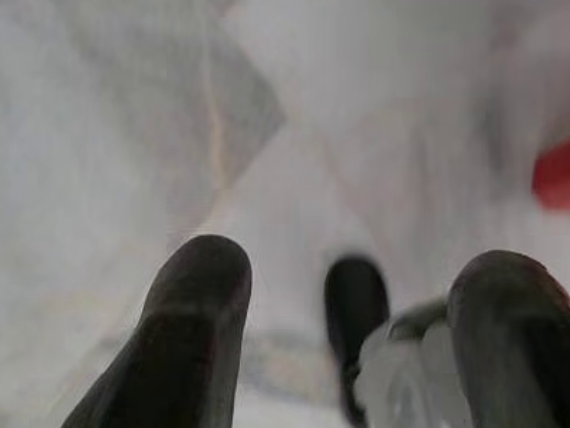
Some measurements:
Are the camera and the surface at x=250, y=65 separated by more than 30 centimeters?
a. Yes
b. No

a. Yes

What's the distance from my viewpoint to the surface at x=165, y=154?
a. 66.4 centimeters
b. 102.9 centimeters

a. 66.4 centimeters

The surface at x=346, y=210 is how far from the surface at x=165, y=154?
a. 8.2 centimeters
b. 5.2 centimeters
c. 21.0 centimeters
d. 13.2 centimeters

c. 21.0 centimeters

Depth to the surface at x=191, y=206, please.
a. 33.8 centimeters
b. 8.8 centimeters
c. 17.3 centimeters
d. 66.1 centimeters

d. 66.1 centimeters

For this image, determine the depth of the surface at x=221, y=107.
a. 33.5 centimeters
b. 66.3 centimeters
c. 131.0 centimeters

b. 66.3 centimeters

